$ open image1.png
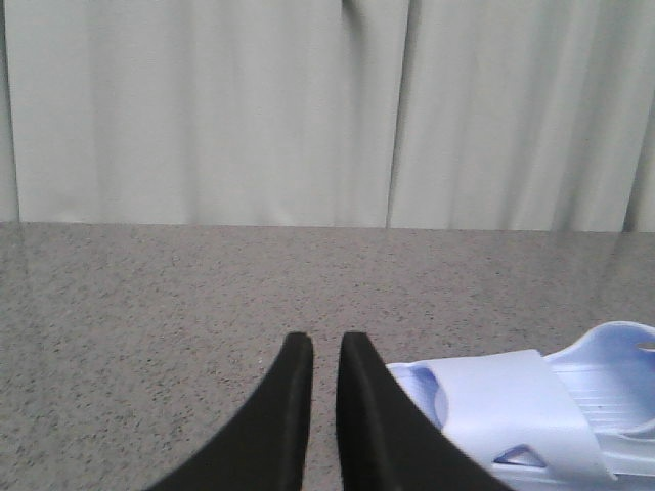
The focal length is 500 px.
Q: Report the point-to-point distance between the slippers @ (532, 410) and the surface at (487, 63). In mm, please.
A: Approximately 481 millimetres
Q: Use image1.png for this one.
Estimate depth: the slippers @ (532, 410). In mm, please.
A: Approximately 291 millimetres
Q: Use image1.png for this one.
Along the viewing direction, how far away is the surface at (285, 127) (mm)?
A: Approximately 609 millimetres
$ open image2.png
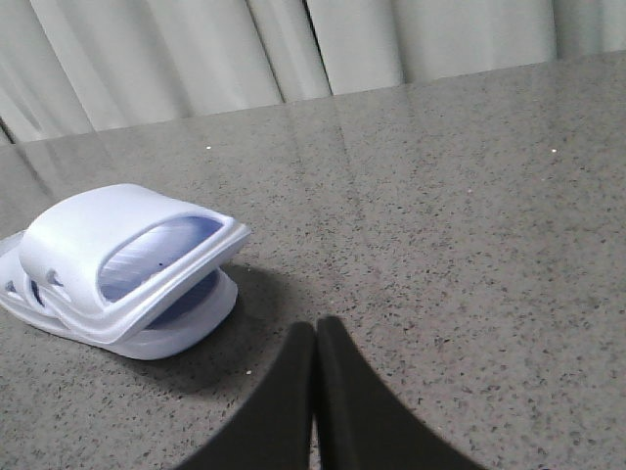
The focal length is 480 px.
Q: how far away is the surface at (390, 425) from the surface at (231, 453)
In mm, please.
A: Approximately 23 millimetres
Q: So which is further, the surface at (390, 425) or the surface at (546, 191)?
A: The surface at (546, 191)
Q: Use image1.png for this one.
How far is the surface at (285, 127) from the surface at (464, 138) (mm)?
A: Approximately 242 millimetres
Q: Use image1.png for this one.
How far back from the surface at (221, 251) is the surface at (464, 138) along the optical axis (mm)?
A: Approximately 117 millimetres
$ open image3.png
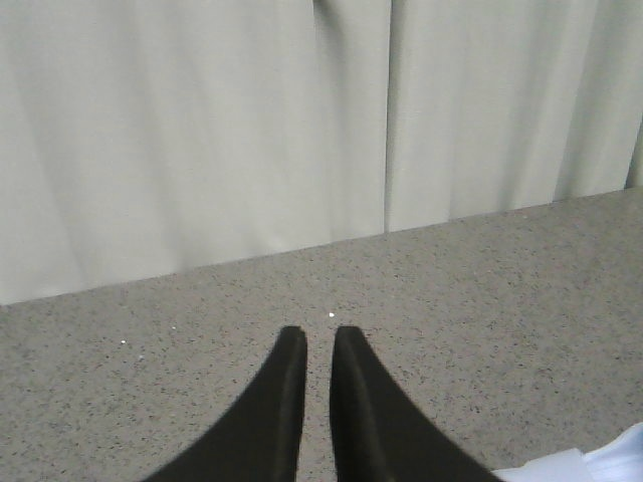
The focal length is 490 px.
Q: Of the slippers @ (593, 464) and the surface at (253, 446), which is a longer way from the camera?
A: The slippers @ (593, 464)
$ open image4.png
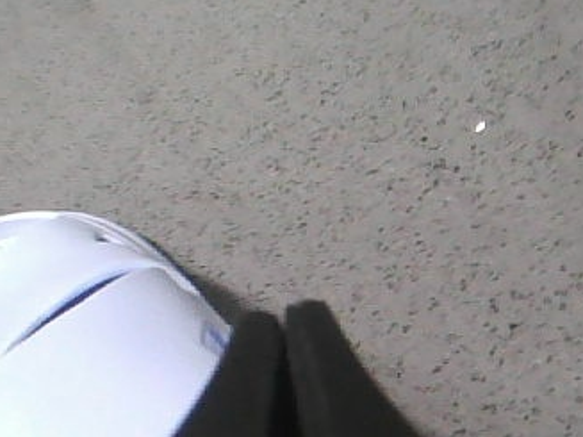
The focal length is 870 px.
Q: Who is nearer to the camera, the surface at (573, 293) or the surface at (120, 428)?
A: The surface at (120, 428)
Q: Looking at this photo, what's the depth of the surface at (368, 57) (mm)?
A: Approximately 414 millimetres
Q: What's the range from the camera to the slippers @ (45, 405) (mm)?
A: Approximately 241 millimetres
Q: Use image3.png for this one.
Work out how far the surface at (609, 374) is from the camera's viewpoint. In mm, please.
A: Approximately 449 millimetres
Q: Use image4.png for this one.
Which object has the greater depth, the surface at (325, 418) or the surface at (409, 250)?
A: The surface at (409, 250)
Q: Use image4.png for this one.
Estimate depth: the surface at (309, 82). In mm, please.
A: Approximately 424 millimetres
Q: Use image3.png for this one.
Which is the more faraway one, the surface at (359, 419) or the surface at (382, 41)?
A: The surface at (382, 41)
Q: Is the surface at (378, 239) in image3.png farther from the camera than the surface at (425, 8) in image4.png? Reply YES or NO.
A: YES
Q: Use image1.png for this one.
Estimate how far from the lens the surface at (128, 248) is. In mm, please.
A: Approximately 539 millimetres
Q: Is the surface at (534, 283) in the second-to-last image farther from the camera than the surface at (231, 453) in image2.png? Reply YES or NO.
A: YES
